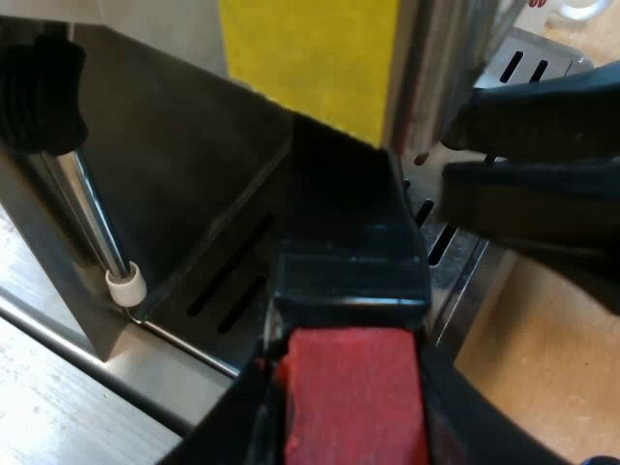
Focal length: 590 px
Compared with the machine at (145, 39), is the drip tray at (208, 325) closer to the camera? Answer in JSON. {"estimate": false}
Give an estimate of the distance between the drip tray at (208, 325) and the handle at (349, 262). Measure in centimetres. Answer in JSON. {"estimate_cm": 17.3}
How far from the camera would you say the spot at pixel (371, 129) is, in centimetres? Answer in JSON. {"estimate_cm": 8.5}
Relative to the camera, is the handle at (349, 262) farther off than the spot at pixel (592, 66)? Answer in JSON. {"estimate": false}
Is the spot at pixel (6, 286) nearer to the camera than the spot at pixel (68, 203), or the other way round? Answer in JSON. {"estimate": "spot at pixel (68, 203)"}
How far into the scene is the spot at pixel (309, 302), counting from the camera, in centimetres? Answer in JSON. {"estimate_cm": 8.7}
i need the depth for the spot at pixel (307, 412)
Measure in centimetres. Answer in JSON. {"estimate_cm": 8.1}
